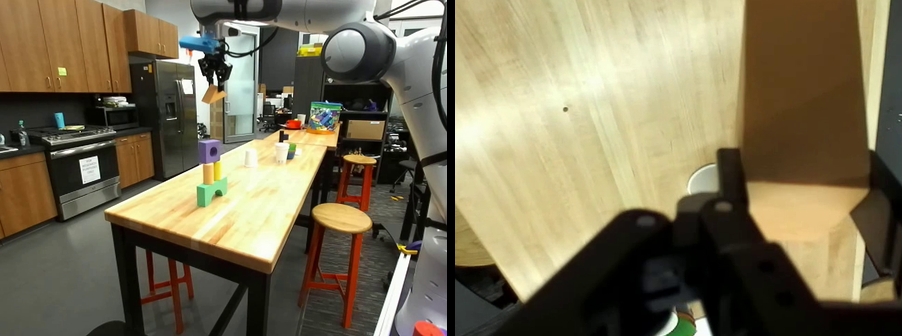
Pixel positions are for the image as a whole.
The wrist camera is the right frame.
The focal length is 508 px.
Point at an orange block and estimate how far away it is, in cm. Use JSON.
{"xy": [804, 86], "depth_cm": 16.4}
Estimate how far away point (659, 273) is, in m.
0.113
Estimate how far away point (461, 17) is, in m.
0.516
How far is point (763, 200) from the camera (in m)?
0.160
